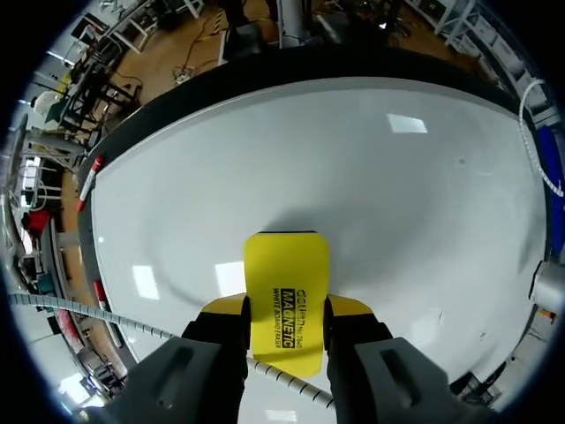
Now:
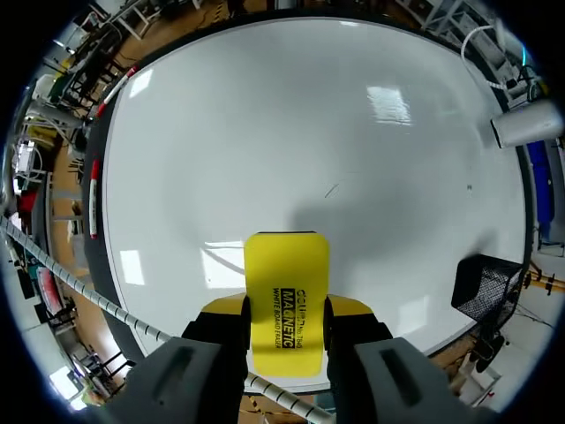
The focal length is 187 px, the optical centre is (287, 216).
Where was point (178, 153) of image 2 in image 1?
hidden
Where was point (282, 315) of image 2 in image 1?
moved
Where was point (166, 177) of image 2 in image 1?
hidden
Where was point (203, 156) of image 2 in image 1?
hidden
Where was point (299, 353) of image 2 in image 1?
moved
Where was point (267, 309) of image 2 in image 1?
moved
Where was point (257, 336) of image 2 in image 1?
moved
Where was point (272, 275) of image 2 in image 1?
moved
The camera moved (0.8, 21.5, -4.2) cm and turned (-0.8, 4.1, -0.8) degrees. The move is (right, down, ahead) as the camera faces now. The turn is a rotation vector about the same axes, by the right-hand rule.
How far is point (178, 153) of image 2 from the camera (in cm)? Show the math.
In image 1: hidden, so can't triangulate
Depth: about 18.6 cm
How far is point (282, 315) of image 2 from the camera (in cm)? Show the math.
In image 1: it moved, so can't triangulate
Depth: about 9.4 cm
